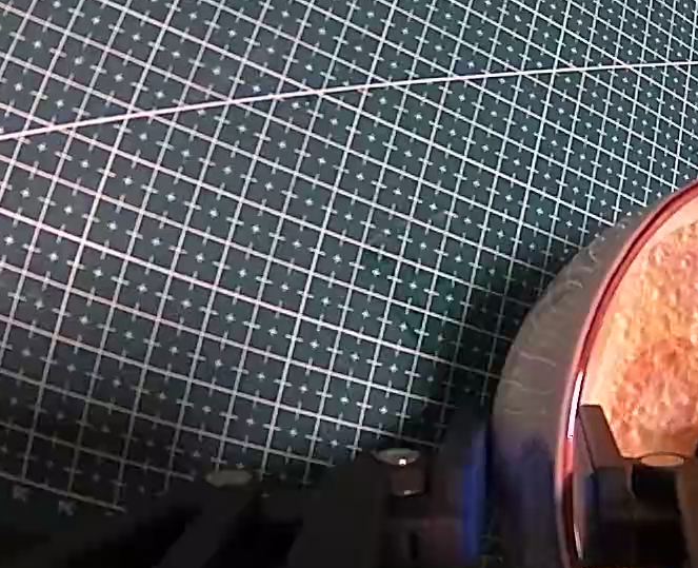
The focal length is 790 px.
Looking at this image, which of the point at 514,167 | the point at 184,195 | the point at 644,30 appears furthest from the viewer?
the point at 644,30

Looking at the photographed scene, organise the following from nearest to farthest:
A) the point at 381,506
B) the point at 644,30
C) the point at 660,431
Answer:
the point at 381,506
the point at 660,431
the point at 644,30

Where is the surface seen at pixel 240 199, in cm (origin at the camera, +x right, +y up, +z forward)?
(-2.4, 1.8, 17.0)

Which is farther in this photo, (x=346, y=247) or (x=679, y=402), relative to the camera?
(x=346, y=247)

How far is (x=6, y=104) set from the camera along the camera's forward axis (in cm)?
15.1

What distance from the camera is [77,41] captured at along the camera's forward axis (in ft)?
0.518

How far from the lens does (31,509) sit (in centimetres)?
14.8

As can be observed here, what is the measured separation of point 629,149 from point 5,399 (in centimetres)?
17.6

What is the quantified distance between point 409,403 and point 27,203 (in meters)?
0.096

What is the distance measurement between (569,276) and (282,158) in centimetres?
7.2

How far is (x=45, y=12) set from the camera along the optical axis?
0.509ft

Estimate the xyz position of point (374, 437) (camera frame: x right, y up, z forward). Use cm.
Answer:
(0.5, -3.5, 17.7)

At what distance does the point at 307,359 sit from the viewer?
0.173 m

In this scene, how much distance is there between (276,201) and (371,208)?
0.076ft

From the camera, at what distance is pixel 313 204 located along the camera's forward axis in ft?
0.579

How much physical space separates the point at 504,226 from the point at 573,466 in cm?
9.2

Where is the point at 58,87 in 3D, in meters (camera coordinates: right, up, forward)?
(-0.064, 0.040, 0.156)

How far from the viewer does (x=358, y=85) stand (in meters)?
0.182

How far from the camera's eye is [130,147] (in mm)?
161

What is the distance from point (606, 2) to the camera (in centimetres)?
21.5

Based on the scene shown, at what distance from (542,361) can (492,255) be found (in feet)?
0.223

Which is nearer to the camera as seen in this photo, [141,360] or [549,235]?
[141,360]

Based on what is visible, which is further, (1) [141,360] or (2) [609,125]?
(2) [609,125]
